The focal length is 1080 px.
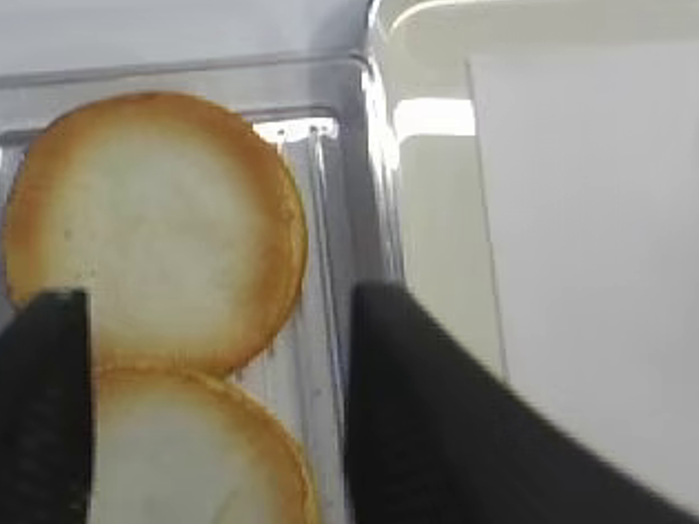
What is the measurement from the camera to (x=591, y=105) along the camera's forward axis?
0.38 metres

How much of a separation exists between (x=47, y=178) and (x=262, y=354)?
0.305 ft

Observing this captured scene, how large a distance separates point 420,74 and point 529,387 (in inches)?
4.36

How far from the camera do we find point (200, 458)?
1.051 feet

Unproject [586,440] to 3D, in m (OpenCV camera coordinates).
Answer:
(0.076, 0.057, 0.375)

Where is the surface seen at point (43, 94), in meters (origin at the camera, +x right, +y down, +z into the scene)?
(-0.106, -0.058, 0.367)

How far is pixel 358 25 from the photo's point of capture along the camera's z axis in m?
0.38

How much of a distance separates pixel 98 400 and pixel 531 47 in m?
0.19

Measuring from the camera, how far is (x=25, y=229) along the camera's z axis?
0.33 meters

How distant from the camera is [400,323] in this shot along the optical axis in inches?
4.26

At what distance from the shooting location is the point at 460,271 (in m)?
0.38

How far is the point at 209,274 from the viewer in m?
0.34

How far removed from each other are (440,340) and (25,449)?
1.58 inches

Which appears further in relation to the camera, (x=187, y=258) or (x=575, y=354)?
(x=575, y=354)

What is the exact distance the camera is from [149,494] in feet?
1.05

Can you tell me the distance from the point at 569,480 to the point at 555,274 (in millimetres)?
301

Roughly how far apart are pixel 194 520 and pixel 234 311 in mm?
63

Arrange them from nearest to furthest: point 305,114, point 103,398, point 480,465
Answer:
point 480,465, point 103,398, point 305,114

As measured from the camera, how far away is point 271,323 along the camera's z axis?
34.3 cm

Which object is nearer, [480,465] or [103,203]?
[480,465]

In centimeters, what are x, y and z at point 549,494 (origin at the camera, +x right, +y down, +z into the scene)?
(1.3, 1.6, 7.9)

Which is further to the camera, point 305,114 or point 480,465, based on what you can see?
point 305,114

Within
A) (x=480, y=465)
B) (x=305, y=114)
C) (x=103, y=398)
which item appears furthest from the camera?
(x=305, y=114)
